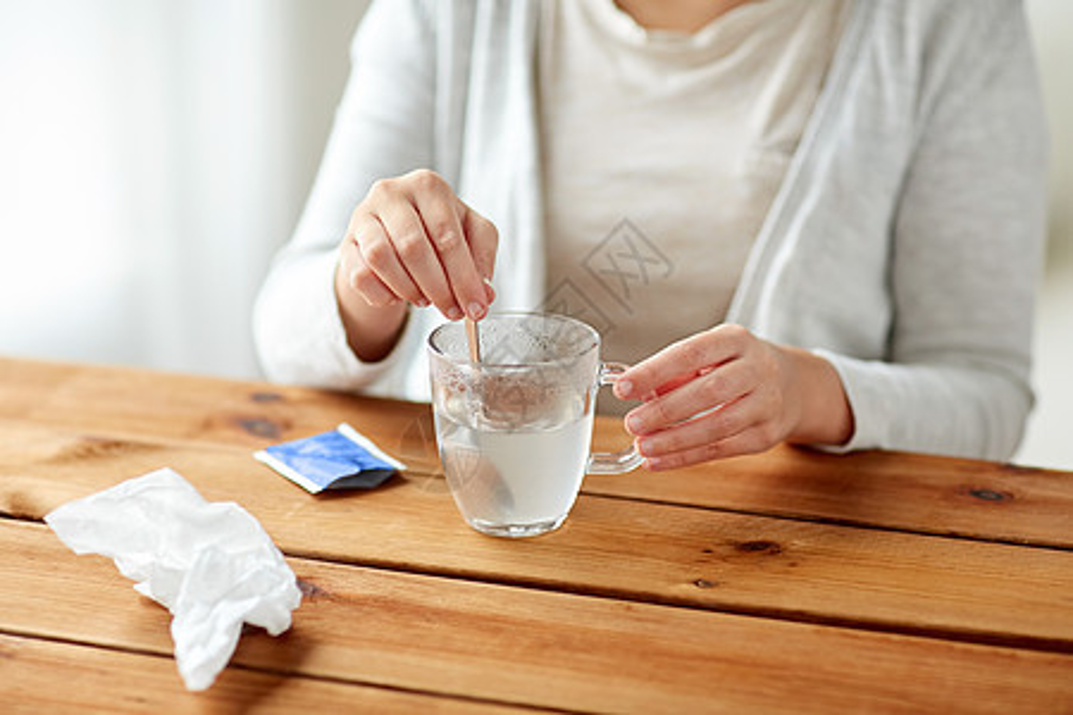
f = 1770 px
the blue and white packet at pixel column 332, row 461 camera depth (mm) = 966
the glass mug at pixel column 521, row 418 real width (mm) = 100
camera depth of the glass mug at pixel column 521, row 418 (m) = 0.865
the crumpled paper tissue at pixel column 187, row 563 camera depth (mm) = 827
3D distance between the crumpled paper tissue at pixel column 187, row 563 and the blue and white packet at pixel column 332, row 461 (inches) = 6.1
